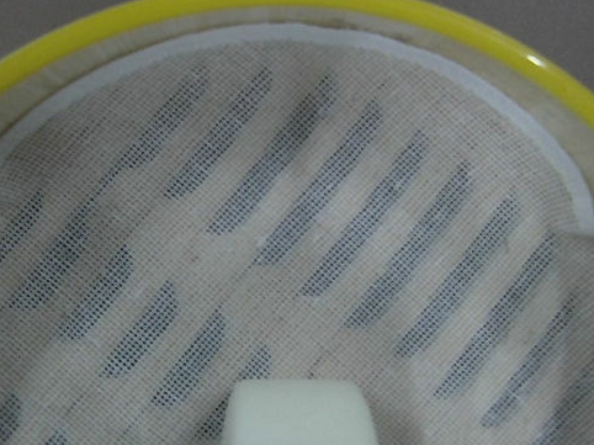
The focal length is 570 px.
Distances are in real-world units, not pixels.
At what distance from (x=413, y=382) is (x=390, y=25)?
0.315ft

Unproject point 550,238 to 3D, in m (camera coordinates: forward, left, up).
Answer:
(0.164, -0.071, -0.004)

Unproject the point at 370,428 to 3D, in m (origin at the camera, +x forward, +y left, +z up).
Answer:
(0.125, -0.016, -0.044)

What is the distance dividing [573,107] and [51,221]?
0.131m

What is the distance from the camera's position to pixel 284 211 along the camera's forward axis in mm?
159

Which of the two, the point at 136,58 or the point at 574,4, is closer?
the point at 136,58

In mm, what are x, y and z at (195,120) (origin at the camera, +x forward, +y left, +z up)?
(153, 27, 28)

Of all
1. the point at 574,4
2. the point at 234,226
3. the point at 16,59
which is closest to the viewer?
the point at 16,59

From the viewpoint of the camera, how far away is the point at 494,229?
0.537ft

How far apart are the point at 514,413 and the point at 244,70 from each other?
12.1 centimetres

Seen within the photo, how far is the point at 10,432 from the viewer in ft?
0.494

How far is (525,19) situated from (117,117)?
0.136 metres

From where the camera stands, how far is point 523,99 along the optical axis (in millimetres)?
139

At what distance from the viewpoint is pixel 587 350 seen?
0.536 feet

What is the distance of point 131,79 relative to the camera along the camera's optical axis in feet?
0.467

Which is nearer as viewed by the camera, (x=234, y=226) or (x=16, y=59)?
(x=16, y=59)

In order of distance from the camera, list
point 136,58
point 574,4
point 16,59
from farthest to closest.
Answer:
point 574,4 → point 136,58 → point 16,59

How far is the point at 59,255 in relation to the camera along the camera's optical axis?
152 mm

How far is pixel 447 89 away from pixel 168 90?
72mm

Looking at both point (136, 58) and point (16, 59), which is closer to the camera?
point (16, 59)

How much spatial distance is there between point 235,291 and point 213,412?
3.3 cm

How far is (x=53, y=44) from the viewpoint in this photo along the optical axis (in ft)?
0.379

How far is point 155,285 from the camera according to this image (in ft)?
0.510
